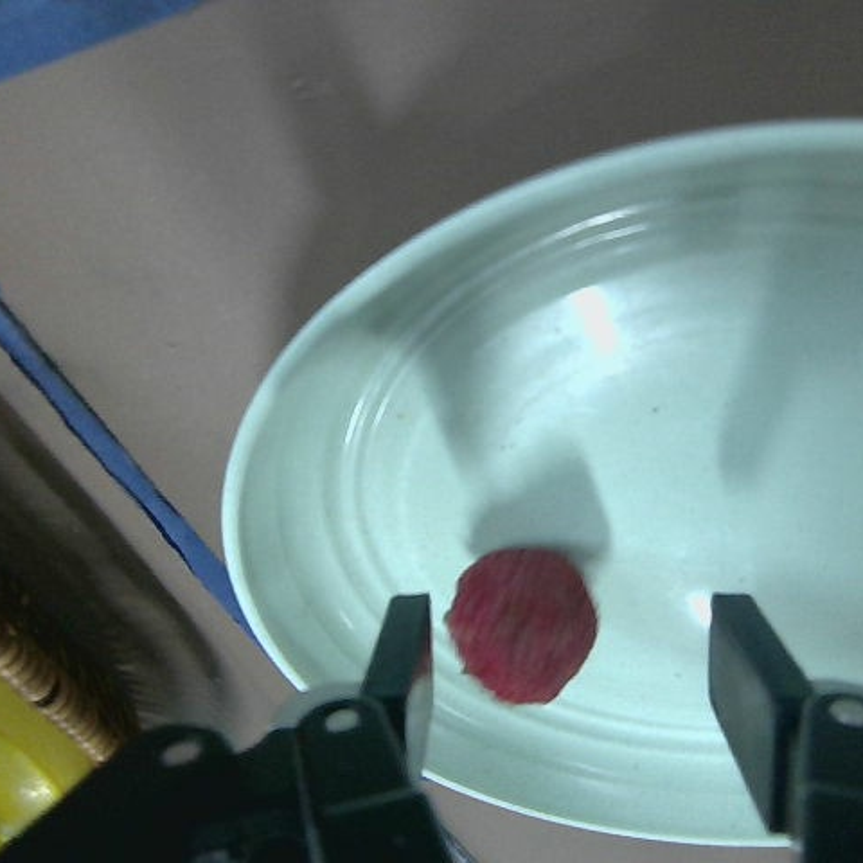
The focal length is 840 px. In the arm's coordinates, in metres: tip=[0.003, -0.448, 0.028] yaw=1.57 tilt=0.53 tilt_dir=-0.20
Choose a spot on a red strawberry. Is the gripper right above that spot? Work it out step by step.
Red strawberry: at (520, 619)
Spot straight below the gripper: (580, 540)
Offset right in the picture: about -0.011 m
Offset up in the picture: about -0.010 m
Picture right, in the arm's axes = (cos(yaw), sin(yaw)) = (cos(1.57), sin(1.57)) = (0.001, 1.000)
Picture up, in the arm's axes = (-sin(yaw), cos(yaw)) = (-1.000, 0.001)
Move = offset right * picture right + offset up * picture up = -0.011 * (0.001, 1.000) + (-0.010) * (-1.000, 0.001) = (0.010, -0.011) m
New position = tip + move = (0.003, -0.448) + (0.010, -0.011) = (0.013, -0.459) m
Length of the move = sqrt(0.010^2 + (-0.011)^2) = 0.015 m
Lined up (within 0.02 m)? 0.015 < 0.02, so yes
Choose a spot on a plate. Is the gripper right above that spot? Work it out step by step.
Plate: at (759, 360)
Spot straight below the gripper: (580, 540)
Offset right in the picture: about 0.029 m
Offset up in the picture: about 0.049 m
Picture right, in the arm's axes = (cos(yaw), sin(yaw)) = (cos(1.57), sin(1.57)) = (0.001, 1.000)
Picture up, in the arm's axes = (-sin(yaw), cos(yaw)) = (-1.000, 0.001)
Move = offset right * picture right + offset up * picture up = 0.029 * (0.001, 1.000) + 0.049 * (-1.000, 0.001) = (-0.049, 0.029) m
New position = tip + move = (0.003, -0.448) + (-0.049, 0.029) = (-0.046, -0.419) m
Length of the move = sqrt((-0.049)^2 + 0.029^2) = 0.057 m
Lined up (within 0.02 m)? 0.057 >= 0.02, so no
